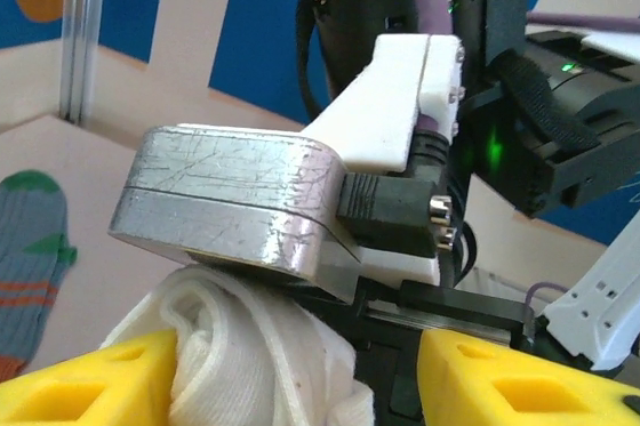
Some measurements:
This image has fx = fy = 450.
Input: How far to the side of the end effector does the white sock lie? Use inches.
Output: Close to 0.3 inches to the left.
